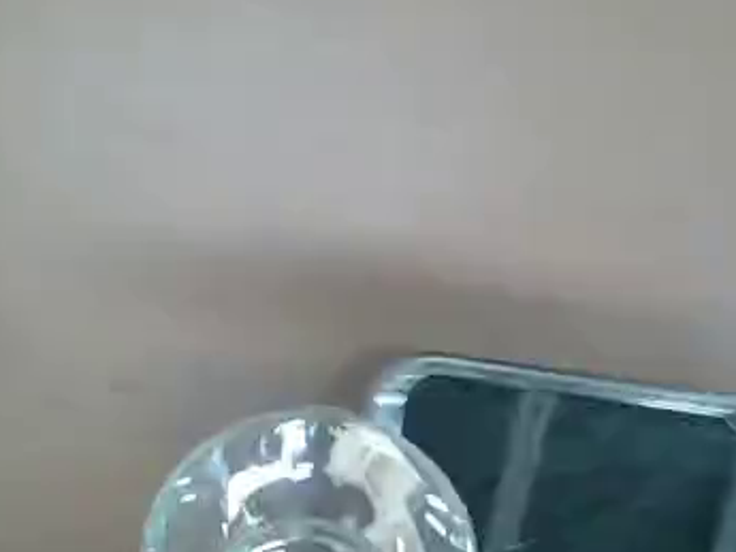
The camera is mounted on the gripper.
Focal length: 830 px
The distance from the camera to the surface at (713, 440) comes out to 402mm.
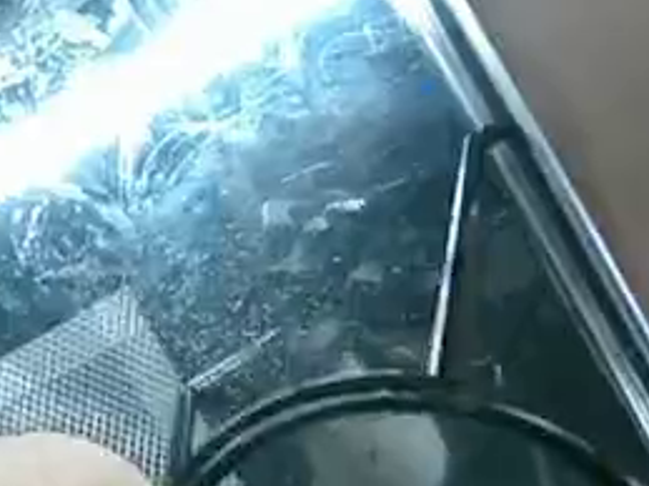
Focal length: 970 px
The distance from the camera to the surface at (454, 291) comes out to 252mm.
